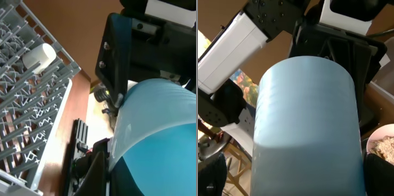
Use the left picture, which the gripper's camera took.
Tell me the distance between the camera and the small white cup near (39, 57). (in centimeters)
approximately 53.5 cm

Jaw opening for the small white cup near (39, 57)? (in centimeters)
approximately 6.8 cm

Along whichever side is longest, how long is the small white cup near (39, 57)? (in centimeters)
approximately 10.6 cm

